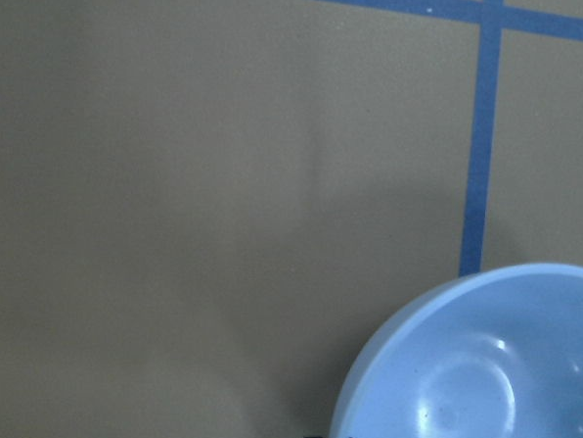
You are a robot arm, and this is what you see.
> What distance is the point at <245, 177> from the camera at, in m?
0.183 metres
> What distance separates the point at <313, 121> from the camera, in m?
0.186 metres
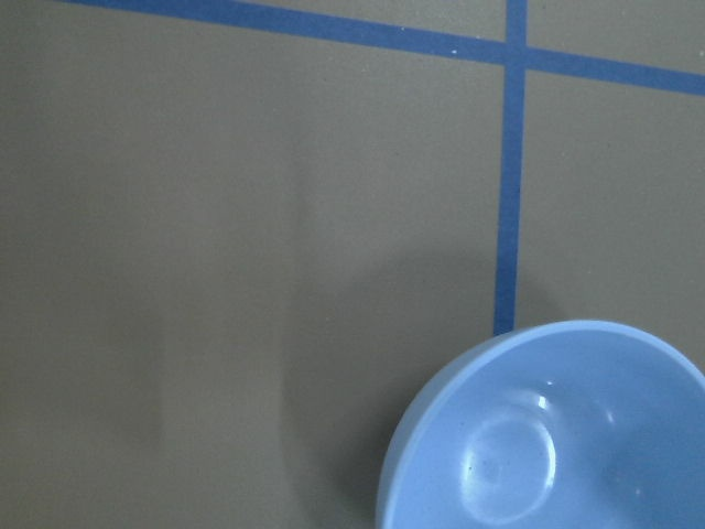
> What distance is the point at <321, 40> from the camera at, in m?
0.204 metres
> What distance separates the point at <74, 492> from the camera, in m?
0.184 metres
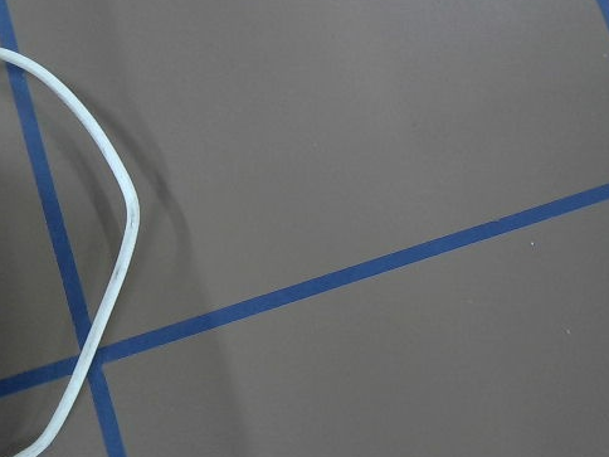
> What distance is the point at <159, 452> from the camera at, in m?
0.356 metres
> What distance separates the point at <573, 27> from the camera, in m?
0.403 metres
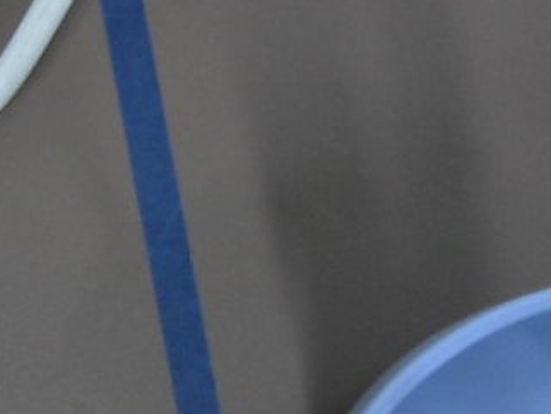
> What distance is the point at <2, 52> from the camera at, in m?
0.181 metres
> What distance separates the point at <382, 70> from the camera, in m?
0.189 metres
